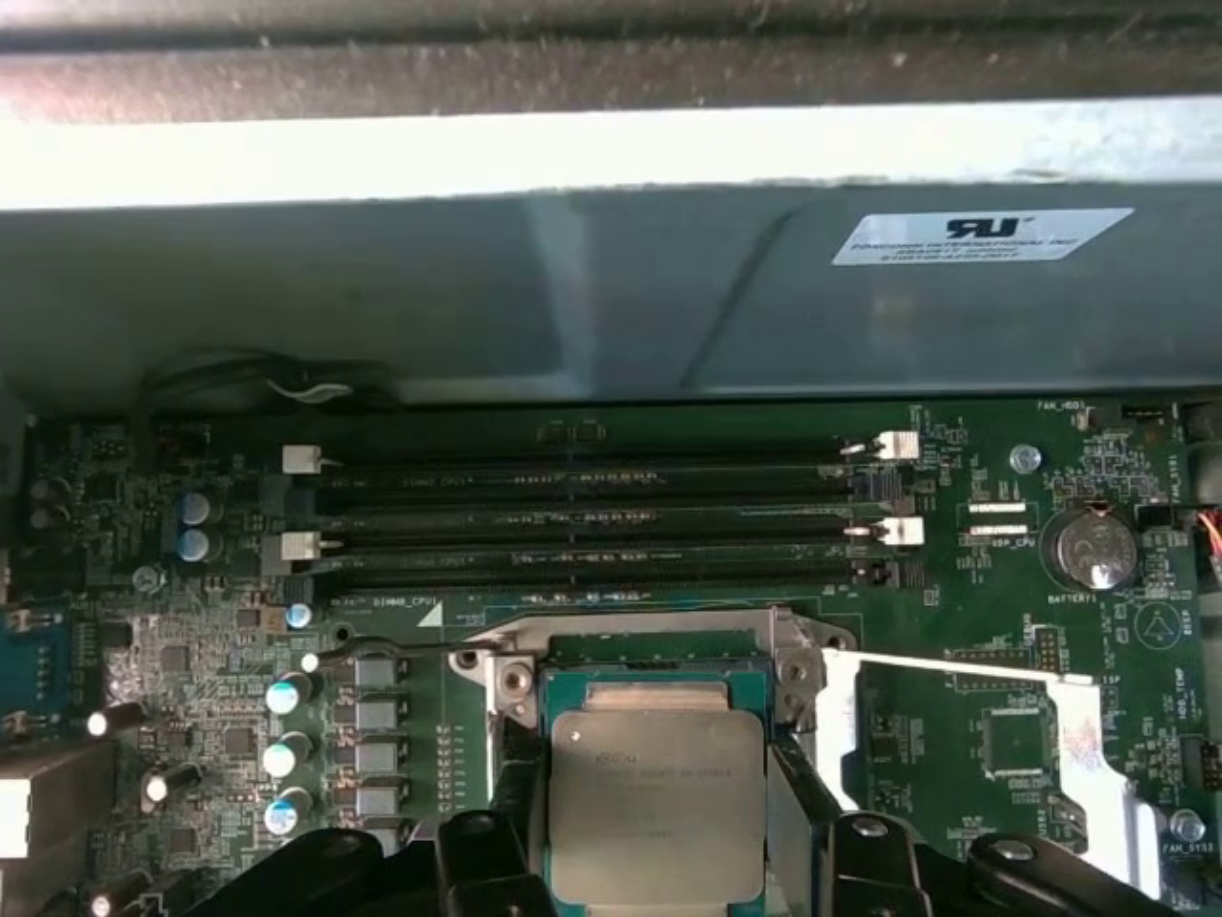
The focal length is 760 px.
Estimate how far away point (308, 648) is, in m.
0.191
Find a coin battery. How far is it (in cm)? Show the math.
Position in the image: (1093, 551)
Opposite edges: (1051, 550), (1138, 550)
Span in pixels = 1138 - 1051 = 87 px
Actual span ≈ 2.2 cm
Distance from the camera = focal length * actual span / span in pixels = 760 * 2.2 / 87 = 19.2 cm
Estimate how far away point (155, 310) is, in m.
0.124
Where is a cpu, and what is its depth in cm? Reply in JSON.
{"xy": [653, 791], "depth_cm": 14.8}
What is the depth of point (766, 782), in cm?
14.7
